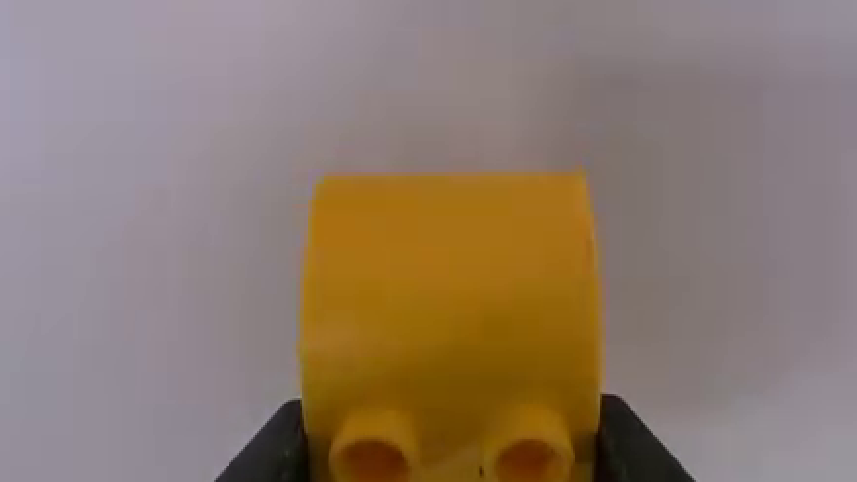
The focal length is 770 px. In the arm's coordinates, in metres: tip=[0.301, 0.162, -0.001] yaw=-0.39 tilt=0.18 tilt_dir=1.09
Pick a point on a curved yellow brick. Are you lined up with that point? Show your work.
Curved yellow brick: pixel (450, 289)
Going straight down, the gripper lands at: (456, 443)
Gap right in the image ~ -0.001 m
Gap up in the image ~ 0.026 m
Image right, in the arm's axes = (cos(yaw), sin(yaw)) = (cos(-0.39), sin(-0.39)) = (0.925, -0.380)
Image up, in the arm's axes = (-sin(yaw), cos(yaw)) = (0.380, 0.925)
Move = gap right * image right + gap up * image up = -0.001 * (0.925, -0.380) + 0.026 * (0.380, 0.925) = (0.009, 0.024) m
Target = tip + move = (0.301, 0.162) + (0.009, 0.024) = (0.310, 0.186) m
Length of the move = sqrt(0.009**2 + 0.024**2) = 0.026 m
Lined up (within 0.02 m)? 0.026 >= 0.02, so no
